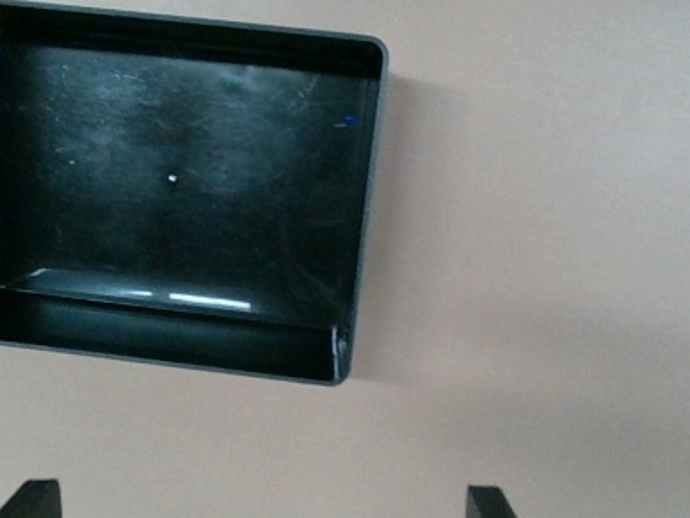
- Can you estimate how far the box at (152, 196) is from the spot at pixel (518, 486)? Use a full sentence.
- Taking depth into account, the spot at pixel (518, 486) and the box at (152, 196) are 40.2 cm apart.
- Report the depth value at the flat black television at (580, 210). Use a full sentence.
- There isn't a flat black television in this view.
